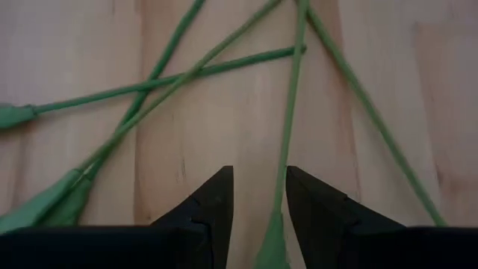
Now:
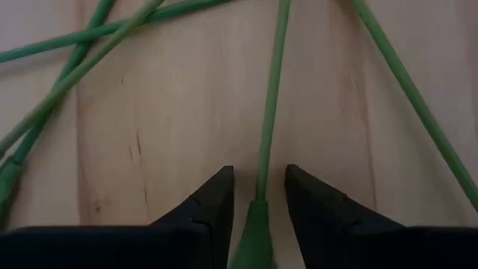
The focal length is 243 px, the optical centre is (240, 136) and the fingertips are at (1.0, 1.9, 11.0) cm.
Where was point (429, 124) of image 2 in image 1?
[400, 157]
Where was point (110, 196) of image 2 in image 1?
[158, 208]
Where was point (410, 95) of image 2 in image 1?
[384, 132]
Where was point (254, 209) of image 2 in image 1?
[272, 221]
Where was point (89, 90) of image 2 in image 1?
[147, 126]
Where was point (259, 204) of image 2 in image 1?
[276, 216]
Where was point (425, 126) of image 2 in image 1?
[396, 161]
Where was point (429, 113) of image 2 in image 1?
[398, 148]
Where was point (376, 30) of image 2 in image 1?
[356, 83]
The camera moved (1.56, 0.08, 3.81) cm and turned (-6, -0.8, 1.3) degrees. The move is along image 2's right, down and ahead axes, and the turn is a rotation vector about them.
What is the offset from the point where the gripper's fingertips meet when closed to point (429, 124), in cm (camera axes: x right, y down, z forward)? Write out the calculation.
Match in image 1: (400, 157)
Lens distortion: small
Without the rotation = (400, 157) rotated by (6, 0.8, -1.3) degrees = (405, 128)
Shift in x = 405 - 429 = -24 px
Pixels from centre = 405 - 240 = 165 px
Depth = (focal length * move right - pixels from centre * move ahead) / shift = (243 * 1.56 - 165 * 3.81) / (-24) = (379.08 - 628.65) / (-24) = -249.57 / (-24) = 10.4 cm
Right of the camera = (x - centre x) * depth / focal length = (429 - 240) * 10.4 / 243 = 8.1 cm
Down from the camera = (y - centre y) * depth / focal length = (124 - 136) * 10.4 / 243 = -0.5 cm
Offset = (right, down, depth) - fingertips = (8.1, -0.5, 10.4) - (1.0, 1.9, 11.0) = (7.1, -2.4, -0.6) cm
Between the fingers? no
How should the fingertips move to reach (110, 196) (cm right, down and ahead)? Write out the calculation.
Match in image 1: (158, 208)
Lens distortion: small
Without the rotation = (158, 208) rotated by (6, 0.8, -1.3) degrees = (165, 183)
Shift in x = 165 - 110 = 55 px
Pixels from centre = 165 - 240 = -75 px
Depth = (focal length * move right - pixels from centre * move ahead) / shift = (243 * 1.56 - (-75) * 3.81) / 55 = (379.08 - (-285.75)) / 55 = 664.83 / 55 = 12.1 cm
Right of the camera = (x - centre x) * depth / focal length = (110 - 240) * 12.1 / 243 = -6.5 cm
Down from the camera = (y - centre y) * depth / focal length = (196 - 136) * 12.1 / 243 = 3.0 cm
Offset = (right, down, depth) - fingertips = (-6.5, 3.0, 12.1) - (1.0, 1.9, 11.0) = (-7.5, 1.1, 1.1) cm
Between the fingers? no
